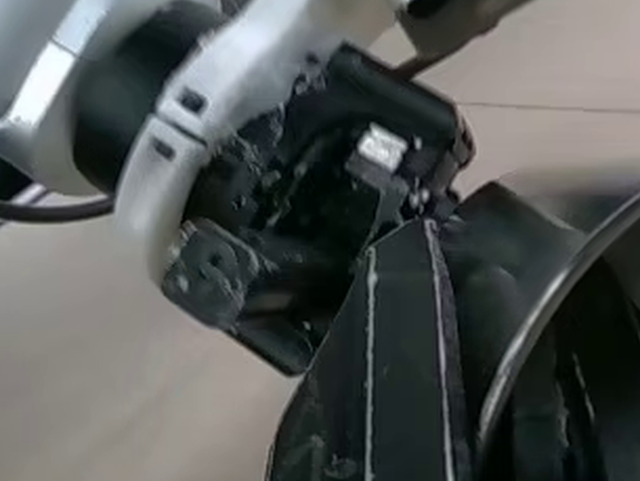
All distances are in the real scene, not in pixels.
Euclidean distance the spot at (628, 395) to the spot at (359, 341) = 22 mm
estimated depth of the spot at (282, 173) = 160 mm
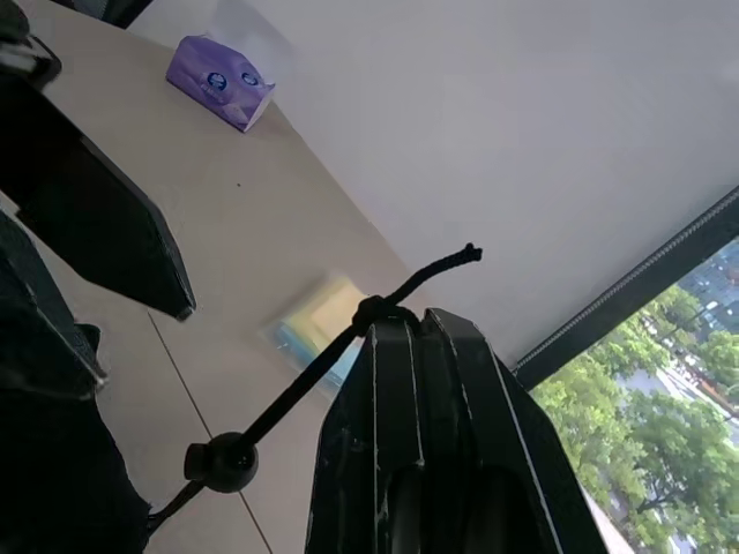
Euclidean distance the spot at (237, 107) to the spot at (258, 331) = 359 mm
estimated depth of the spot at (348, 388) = 72 mm
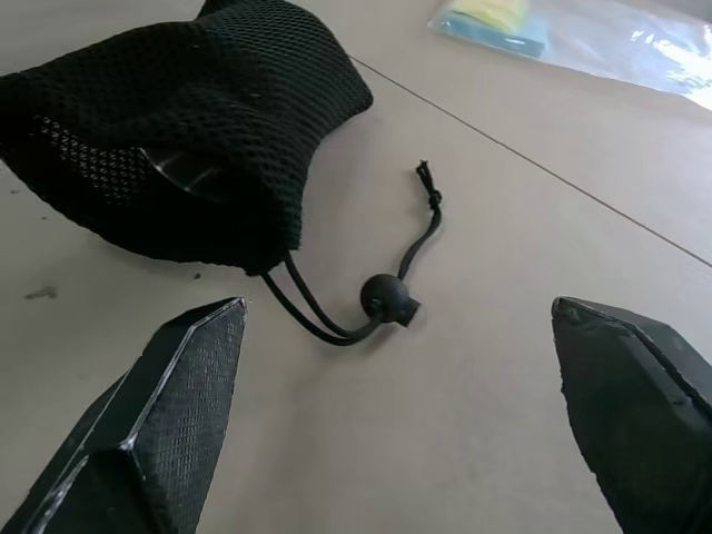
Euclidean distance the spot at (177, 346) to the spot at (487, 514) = 96 mm
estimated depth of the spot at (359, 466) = 124 mm
